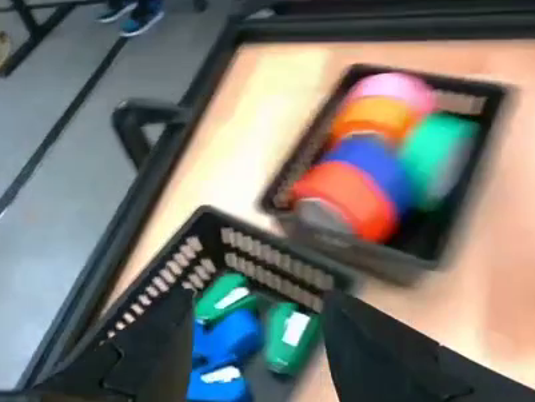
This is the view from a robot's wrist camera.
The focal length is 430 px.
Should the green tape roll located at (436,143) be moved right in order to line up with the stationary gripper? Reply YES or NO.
NO
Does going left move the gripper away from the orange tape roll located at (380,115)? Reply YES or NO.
YES
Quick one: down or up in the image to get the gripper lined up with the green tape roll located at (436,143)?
up
